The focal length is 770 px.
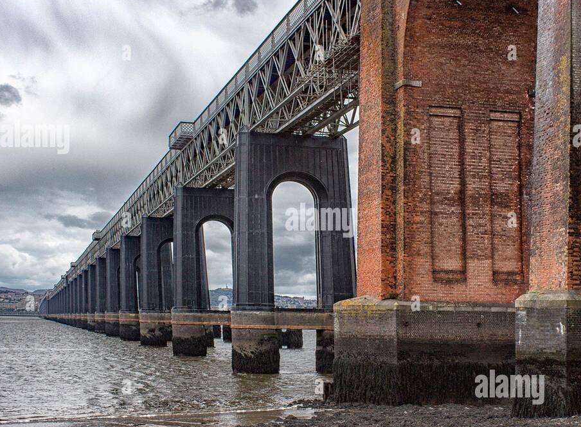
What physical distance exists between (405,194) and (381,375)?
361 centimetres

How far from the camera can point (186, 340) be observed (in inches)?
1662

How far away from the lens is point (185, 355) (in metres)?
42.0

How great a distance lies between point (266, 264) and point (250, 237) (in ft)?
3.99

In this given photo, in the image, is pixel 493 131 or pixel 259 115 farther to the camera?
pixel 259 115

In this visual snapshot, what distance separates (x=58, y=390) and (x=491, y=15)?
16.0 m

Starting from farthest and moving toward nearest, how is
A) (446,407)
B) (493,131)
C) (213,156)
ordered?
(213,156), (493,131), (446,407)

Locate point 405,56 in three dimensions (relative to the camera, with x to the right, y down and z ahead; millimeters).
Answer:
(2317, -3160, 15585)

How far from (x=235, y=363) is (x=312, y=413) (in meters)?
14.0

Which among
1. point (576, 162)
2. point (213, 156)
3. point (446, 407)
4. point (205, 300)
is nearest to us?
point (576, 162)

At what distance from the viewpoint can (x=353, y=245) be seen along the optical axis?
30306 millimetres

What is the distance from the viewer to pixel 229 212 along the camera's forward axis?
4598 cm

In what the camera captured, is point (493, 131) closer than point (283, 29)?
Yes

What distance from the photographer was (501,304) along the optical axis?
1511 centimetres

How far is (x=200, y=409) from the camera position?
1732cm

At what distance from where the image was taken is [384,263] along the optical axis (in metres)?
15.2

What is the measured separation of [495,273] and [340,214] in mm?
15044

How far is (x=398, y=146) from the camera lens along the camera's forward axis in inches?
611

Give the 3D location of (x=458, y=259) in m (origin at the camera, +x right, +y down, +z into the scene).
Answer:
(3.42, 0.94, 15.49)

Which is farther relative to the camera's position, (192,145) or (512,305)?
(192,145)

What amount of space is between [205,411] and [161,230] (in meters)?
43.7

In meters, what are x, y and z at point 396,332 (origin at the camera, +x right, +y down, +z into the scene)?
(2.01, 2.25, 14.37)

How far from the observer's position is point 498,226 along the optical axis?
625 inches
